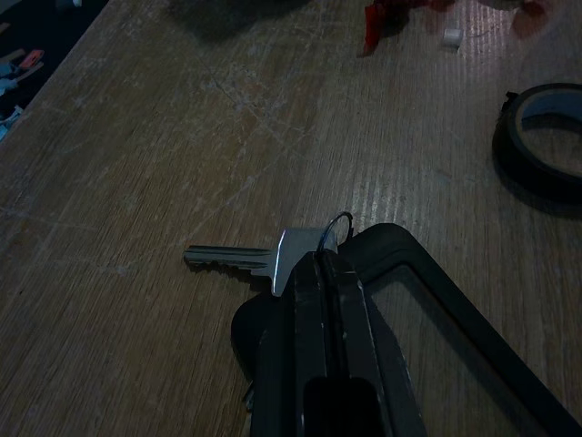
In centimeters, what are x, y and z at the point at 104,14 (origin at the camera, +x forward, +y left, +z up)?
(22.3, 11.5, 12.5)

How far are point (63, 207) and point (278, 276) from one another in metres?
0.100

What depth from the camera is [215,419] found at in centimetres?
11.0

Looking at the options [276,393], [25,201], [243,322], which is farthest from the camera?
[25,201]

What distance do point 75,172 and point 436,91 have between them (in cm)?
16.4

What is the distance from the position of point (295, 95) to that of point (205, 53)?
0.060m

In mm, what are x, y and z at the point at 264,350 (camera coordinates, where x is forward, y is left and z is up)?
(73, 6, -26)

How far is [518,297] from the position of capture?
0.379 feet

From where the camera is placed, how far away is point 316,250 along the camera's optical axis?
0.127 m

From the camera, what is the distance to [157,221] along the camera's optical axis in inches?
5.70

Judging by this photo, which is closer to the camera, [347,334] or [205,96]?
[347,334]

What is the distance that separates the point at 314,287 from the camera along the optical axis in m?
0.087

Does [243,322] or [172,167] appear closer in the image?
[243,322]

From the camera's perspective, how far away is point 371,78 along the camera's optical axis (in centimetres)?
17.2

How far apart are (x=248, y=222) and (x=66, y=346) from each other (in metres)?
0.076

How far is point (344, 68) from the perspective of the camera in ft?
0.580

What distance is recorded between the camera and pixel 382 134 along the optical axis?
154 mm
